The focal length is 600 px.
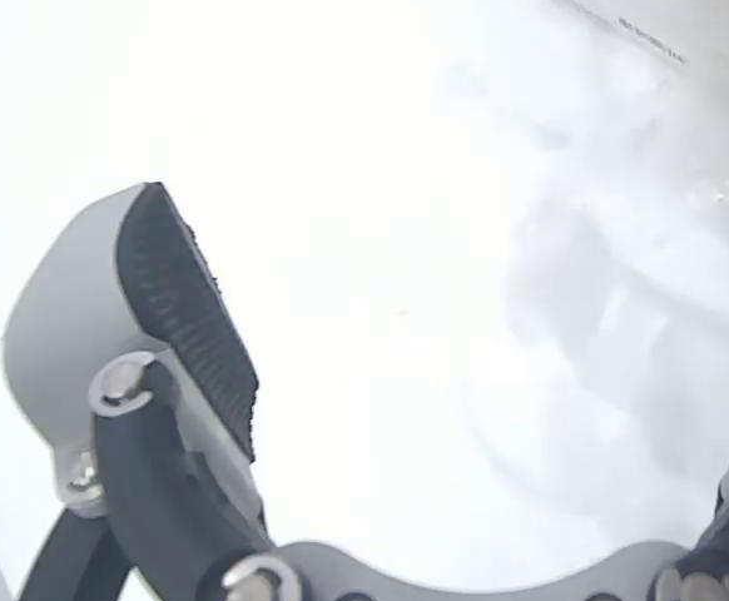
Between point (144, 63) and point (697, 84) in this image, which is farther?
point (144, 63)

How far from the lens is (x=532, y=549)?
238 mm

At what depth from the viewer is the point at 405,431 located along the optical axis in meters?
0.26

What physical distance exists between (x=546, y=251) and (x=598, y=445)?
7.5 cm

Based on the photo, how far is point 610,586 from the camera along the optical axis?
6.4cm

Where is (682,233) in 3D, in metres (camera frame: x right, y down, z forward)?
(0.112, -0.022, 0.196)

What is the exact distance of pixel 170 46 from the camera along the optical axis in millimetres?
310

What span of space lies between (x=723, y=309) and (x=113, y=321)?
0.615 feet

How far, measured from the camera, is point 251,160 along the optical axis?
0.951 feet

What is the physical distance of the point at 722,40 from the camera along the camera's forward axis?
0.13 m

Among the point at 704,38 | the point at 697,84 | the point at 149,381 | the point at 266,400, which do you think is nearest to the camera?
the point at 149,381

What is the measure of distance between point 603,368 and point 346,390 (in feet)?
0.37

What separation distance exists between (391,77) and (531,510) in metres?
0.18

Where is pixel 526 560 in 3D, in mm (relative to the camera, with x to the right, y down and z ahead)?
(63, 101, 240)

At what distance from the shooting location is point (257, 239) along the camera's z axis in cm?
29.2

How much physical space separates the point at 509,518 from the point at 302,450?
0.320 feet

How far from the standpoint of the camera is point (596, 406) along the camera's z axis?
0.22 m

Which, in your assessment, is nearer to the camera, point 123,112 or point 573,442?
point 573,442

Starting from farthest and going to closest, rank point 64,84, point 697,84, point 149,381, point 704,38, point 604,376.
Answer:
point 64,84 > point 604,376 > point 697,84 > point 704,38 > point 149,381

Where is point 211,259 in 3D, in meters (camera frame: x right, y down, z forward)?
(-0.073, -0.020, 0.307)

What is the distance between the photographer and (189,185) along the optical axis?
1.018 feet

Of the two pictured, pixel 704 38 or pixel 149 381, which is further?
pixel 704 38

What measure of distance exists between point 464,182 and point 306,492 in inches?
6.12
